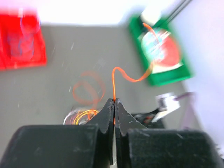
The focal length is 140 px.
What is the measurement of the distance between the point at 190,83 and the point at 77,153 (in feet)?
2.743

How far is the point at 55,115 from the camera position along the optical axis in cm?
47.0

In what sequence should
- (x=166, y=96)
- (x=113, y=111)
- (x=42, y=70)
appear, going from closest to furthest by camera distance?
1. (x=113, y=111)
2. (x=166, y=96)
3. (x=42, y=70)

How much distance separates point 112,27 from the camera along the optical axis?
2.261 ft

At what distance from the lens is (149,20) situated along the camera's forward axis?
63.4cm

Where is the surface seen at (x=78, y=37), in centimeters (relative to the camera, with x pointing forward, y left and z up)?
(60.0, 15.5, 20.7)

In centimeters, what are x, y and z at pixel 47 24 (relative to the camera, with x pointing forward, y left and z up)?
(56.8, 27.7, 25.0)

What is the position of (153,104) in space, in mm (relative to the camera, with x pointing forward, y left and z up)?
(623, -179, -91)

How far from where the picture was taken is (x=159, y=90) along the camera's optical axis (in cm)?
66.4

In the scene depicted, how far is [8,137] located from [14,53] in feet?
0.921

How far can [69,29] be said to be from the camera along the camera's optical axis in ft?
1.962

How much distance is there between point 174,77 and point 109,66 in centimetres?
35.3

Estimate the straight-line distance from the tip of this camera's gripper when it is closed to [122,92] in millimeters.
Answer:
439

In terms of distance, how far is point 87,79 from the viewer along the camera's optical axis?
1.807ft

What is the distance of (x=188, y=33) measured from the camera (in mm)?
724

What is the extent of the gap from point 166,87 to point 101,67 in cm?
34.5

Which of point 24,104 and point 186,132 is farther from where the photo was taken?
point 24,104

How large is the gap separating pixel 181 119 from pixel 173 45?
0.385 metres

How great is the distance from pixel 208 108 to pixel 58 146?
81.6cm

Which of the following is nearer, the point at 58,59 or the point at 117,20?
the point at 58,59

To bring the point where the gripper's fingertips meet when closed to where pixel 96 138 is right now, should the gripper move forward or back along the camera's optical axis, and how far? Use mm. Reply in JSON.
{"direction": "back", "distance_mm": 112}

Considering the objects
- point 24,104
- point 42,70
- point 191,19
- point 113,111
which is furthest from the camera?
point 191,19

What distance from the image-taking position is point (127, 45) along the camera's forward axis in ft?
2.248

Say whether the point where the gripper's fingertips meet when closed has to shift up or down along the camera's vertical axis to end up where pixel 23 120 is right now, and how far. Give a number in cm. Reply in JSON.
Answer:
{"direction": "down", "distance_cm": 9.7}

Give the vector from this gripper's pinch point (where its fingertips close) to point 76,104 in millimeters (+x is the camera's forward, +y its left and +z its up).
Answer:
(355, 138, -57)

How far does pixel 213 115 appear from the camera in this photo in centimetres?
66.0

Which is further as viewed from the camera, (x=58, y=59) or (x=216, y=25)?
(x=216, y=25)
